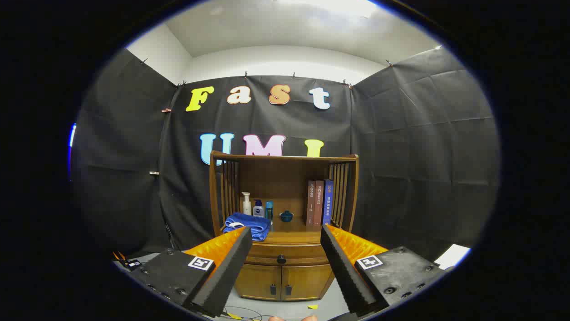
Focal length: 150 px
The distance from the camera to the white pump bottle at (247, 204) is 70.7 cm.
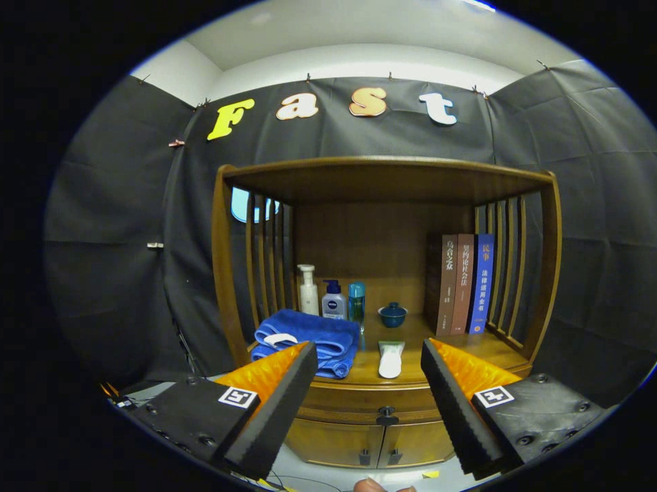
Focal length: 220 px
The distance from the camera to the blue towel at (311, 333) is 37.7 cm.
